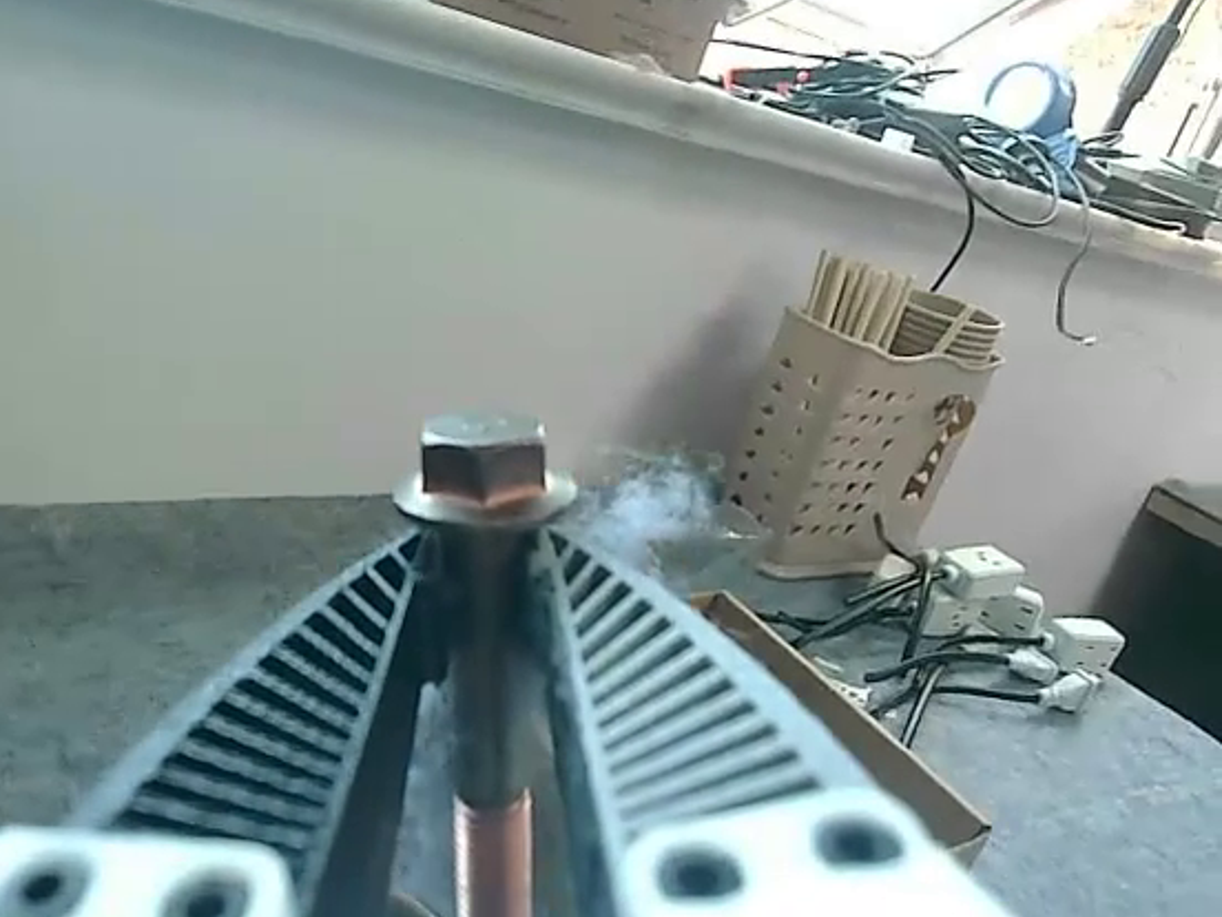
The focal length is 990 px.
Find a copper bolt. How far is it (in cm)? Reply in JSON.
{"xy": [492, 838], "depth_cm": 12.2}
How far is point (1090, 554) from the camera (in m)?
1.075
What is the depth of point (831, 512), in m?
0.623
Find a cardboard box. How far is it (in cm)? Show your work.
Position in the image: (895, 767)
Edges: (701, 595), (980, 847)
Apparent size = sqrt((980 - 701)^2 + (847 - 595)^2) = 376 px
Real size ≈ 15.6 cm
Depth = focal length * real size / apparent size = 990 * 15.6 / 376 = 41.1 cm
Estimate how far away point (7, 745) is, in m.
0.339
